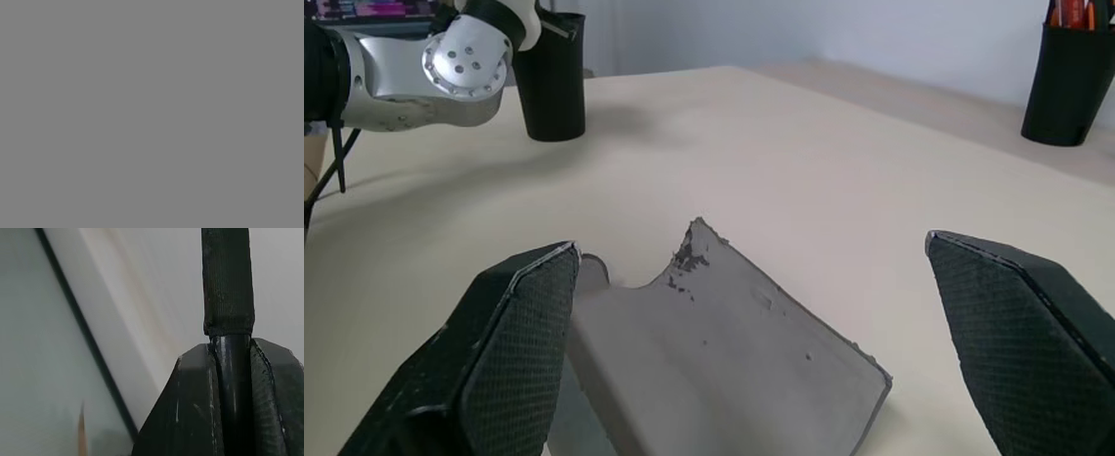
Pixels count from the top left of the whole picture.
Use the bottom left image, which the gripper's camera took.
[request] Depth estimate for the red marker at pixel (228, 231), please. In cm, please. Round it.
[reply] Approx. 10 cm.
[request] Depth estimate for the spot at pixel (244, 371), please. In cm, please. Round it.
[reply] Approx. 9 cm.
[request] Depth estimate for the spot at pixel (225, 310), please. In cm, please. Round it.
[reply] Approx. 9 cm.
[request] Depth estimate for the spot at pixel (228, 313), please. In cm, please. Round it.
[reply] Approx. 9 cm.
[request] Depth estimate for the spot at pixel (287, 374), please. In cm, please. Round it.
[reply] Approx. 7 cm.
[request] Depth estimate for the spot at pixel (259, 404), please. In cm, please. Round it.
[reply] Approx. 8 cm.
